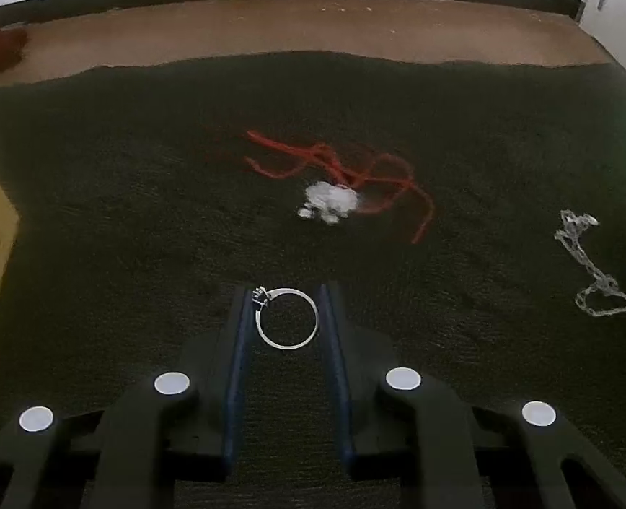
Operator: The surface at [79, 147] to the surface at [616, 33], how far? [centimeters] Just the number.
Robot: 183.5
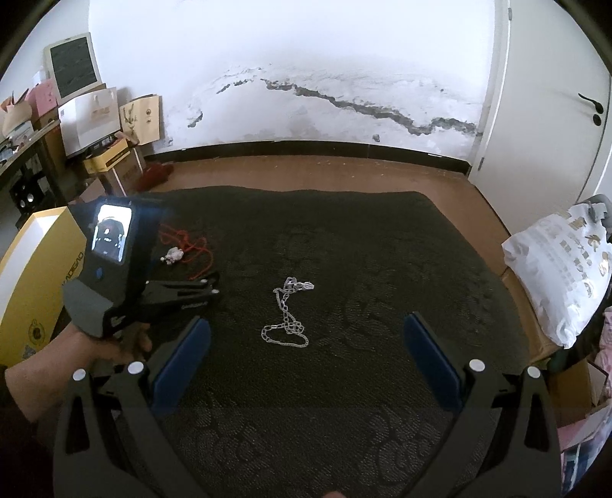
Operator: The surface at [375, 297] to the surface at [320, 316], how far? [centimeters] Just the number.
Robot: 7.0
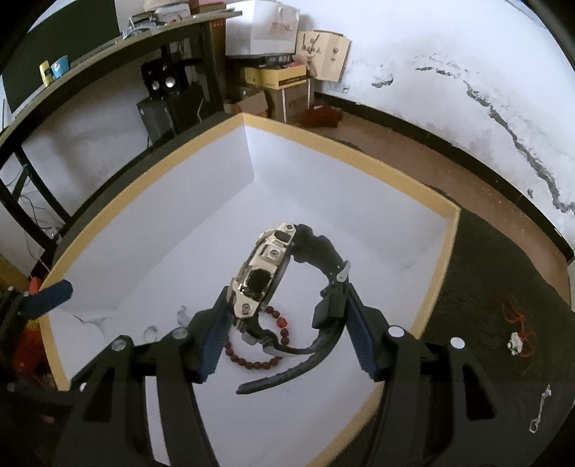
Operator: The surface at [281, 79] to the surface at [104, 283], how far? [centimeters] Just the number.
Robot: 116.5
